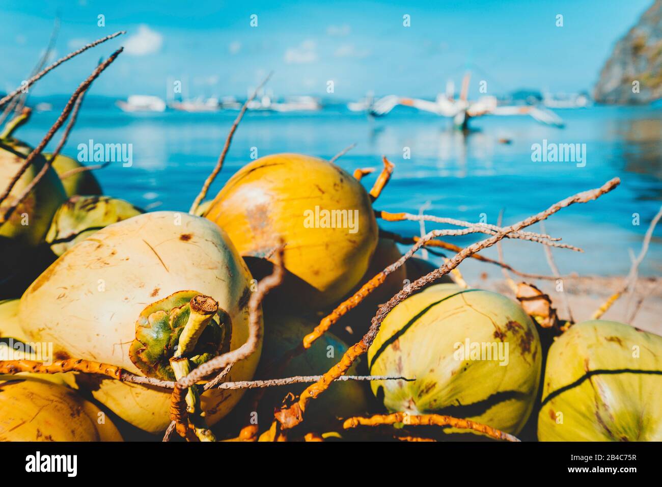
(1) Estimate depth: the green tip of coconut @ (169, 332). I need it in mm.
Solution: It's 656 millimeters away.
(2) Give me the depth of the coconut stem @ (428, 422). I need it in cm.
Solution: Its depth is about 72.6 centimeters.
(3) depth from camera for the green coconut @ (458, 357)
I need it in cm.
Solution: Looks like 79.3 centimeters.
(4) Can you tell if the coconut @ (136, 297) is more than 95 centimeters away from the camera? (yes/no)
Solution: no
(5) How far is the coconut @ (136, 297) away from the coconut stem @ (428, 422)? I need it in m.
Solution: I'd say 0.316 meters.
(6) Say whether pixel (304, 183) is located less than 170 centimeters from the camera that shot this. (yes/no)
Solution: yes
